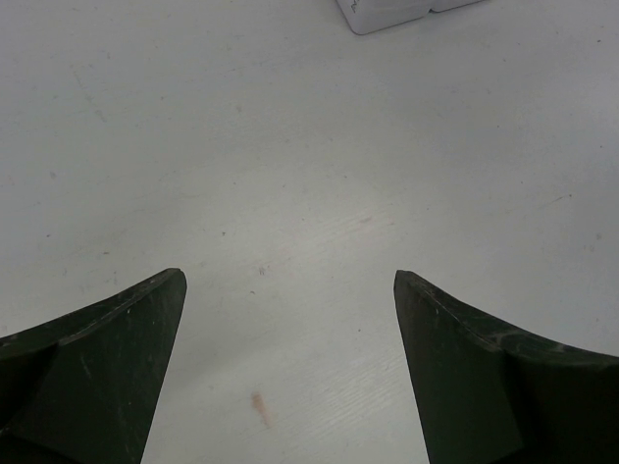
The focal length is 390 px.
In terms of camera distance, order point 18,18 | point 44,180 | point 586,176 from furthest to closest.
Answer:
point 586,176 → point 18,18 → point 44,180

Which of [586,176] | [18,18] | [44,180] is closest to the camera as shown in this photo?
[44,180]

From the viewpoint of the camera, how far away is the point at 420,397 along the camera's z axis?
119 mm

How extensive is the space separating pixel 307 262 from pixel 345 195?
0.232 ft

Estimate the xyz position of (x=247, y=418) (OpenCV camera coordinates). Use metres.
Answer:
(-0.048, 0.144, 0.293)

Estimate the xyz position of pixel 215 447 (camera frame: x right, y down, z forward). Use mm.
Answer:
(-71, 162, 285)

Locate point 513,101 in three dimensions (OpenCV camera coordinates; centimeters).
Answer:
(21.3, -13.6, 40.3)

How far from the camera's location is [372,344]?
12.63 inches

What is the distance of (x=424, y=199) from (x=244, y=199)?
165 mm

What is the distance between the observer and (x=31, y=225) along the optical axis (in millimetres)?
302

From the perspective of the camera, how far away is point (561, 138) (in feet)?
1.315

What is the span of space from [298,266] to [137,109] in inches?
7.87

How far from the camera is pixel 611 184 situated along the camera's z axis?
396 millimetres

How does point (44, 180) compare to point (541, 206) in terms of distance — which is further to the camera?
point (541, 206)

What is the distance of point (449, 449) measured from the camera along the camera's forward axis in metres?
0.094

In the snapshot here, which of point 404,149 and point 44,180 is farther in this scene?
point 404,149

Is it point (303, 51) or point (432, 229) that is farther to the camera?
point (303, 51)

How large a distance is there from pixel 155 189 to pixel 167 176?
16 mm

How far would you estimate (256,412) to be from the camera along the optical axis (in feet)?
0.967

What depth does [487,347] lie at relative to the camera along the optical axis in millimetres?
76

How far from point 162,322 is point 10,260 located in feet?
0.821

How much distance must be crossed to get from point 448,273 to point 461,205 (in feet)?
0.220

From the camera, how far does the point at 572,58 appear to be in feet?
1.408
